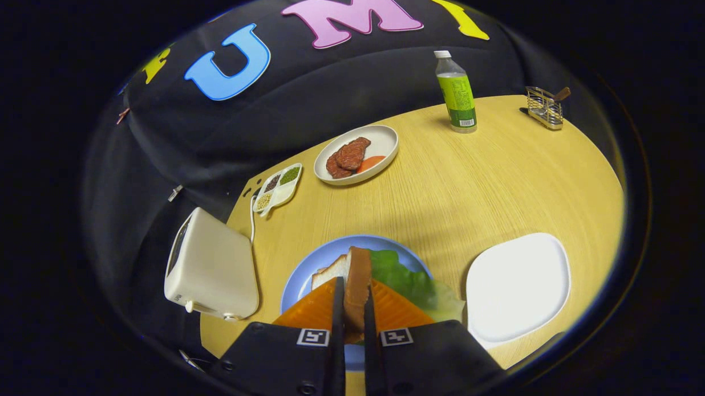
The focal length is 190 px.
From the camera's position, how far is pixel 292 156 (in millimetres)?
628

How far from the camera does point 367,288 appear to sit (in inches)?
4.53

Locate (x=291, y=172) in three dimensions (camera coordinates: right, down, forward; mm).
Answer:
(-171, -82, 499)

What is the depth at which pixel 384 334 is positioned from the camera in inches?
2.43

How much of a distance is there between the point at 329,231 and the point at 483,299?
0.836 feet

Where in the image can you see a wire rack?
(546,107)

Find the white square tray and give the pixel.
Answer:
(519, 286)

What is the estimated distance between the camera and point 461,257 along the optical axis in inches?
7.17

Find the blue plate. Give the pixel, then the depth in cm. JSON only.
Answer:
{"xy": [305, 274], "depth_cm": 22.9}

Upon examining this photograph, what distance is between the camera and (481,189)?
0.744 feet

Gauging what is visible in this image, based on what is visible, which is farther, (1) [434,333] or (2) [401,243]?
(2) [401,243]

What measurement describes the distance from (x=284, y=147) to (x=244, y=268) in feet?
1.681

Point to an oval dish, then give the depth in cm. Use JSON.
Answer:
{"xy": [382, 145], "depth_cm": 40.8}

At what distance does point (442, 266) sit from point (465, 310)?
0.069 m

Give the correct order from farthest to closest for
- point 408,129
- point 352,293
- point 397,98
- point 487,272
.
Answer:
point 397,98 → point 408,129 → point 487,272 → point 352,293

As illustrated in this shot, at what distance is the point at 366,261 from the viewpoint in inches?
5.38

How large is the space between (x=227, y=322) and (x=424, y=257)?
41.6 cm

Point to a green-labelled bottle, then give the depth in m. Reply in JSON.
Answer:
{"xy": [456, 93], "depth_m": 0.251}

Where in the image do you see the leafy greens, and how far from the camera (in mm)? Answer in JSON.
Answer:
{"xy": [408, 277], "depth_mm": 176}

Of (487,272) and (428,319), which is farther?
(487,272)

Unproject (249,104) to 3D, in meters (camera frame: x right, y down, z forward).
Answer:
(-0.345, -0.366, 0.482)

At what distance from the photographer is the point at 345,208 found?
1.073 feet

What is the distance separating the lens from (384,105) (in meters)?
0.508
